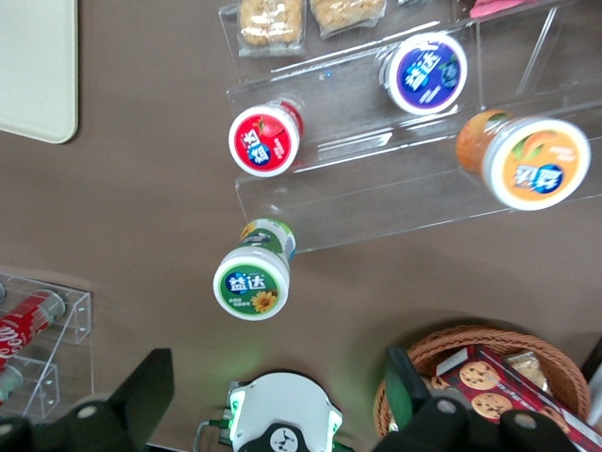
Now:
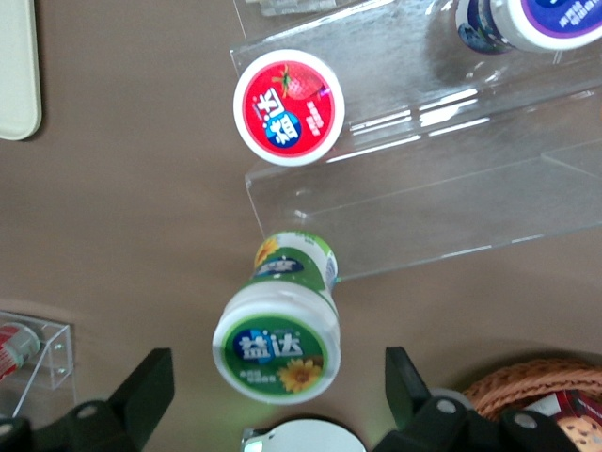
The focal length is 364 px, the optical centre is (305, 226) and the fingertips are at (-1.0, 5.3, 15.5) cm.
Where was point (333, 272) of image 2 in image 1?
[292, 246]
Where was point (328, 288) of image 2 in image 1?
[286, 255]
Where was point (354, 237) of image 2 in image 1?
[307, 223]
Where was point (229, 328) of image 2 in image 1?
[223, 272]
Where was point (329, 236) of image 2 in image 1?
[290, 222]
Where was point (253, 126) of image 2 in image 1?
[240, 151]
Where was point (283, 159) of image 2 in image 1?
[259, 172]
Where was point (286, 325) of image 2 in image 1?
[256, 270]
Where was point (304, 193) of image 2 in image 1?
[274, 193]
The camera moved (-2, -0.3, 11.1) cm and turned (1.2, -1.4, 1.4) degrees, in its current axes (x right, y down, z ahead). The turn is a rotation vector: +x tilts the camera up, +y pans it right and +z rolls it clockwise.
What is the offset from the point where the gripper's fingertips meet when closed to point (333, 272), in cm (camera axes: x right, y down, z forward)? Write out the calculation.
In image 1: (292, 246)
Lens distortion: small
With the camera's turn undone = (292, 246) rotated by (-1.2, 1.4, -1.4) degrees = (301, 254)
Shift in x = 301 − 333 = -32 px
Pixels from centre = 301 − 305 = -4 px
Depth = (focal length × move right − pixels from centre × move ahead) ÷ shift = (364 × (-2) − (-4) × 11.1) ÷ (-32) = (-728 − (-44.4)) ÷ (-32) = -683.6 ÷ (-32) = 21.4 cm
Right of the camera = (x − centre x) × depth ÷ focal length = (333 − 305) × 21.4 ÷ 364 = 1.6 cm
Down from the camera = (y − centre y) × depth ÷ focal length = (272 − 226) × 21.4 ÷ 364 = 2.7 cm
From the fingertips = (right, down, depth) − fingertips = (1.6, 2.7, 21.4) − (-1.0, 5.3, 15.5) = (2.6, -2.6, 5.9) cm
Would the fingertips close on that exact spot? no
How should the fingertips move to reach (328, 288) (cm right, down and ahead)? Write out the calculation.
In image 1: (286, 255)
Lens distortion: small
With the camera's turn undone = (286, 255) rotated by (-1.2, 1.4, -1.4) degrees = (296, 263)
Shift in x = 296 − 328 = -32 px
Pixels from centre = 296 − 305 = -9 px
Depth = (focal length × move right − pixels from centre × move ahead) ÷ shift = (364 × (-2) − (-9) × 11.1) ÷ (-32) = (-728 − (-99.9)) ÷ (-32) = -628.1 ÷ (-32) = 19.6 cm
Right of the camera = (x − centre x) × depth ÷ focal length = (328 − 305) × 19.6 ÷ 364 = 1.2 cm
Down from the camera = (y − centre y) × depth ÷ focal length = (288 − 226) × 19.6 ÷ 364 = 3.3 cm
From the fingertips = (right, down, depth) − fingertips = (1.2, 3.3, 19.6) − (-1.0, 5.3, 15.5) = (2.2, -2.0, 4.1) cm
Would the fingertips close on that exact spot? no
